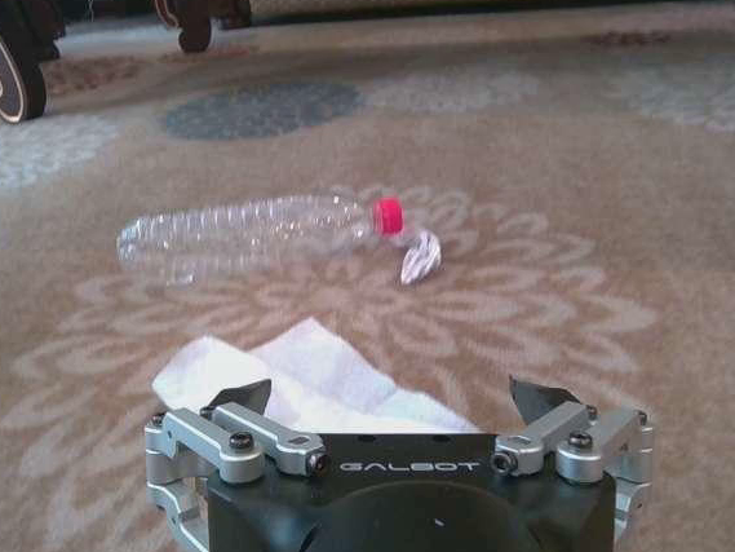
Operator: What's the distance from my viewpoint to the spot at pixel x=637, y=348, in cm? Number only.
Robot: 32.2
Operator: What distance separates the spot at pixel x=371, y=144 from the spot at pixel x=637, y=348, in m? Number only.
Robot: 0.463
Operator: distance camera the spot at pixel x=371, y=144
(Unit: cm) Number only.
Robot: 69.0
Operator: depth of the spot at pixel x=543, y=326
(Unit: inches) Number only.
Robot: 13.7
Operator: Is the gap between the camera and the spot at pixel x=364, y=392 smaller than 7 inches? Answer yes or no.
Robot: No.
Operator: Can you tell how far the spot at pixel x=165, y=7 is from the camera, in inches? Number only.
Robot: 79.3
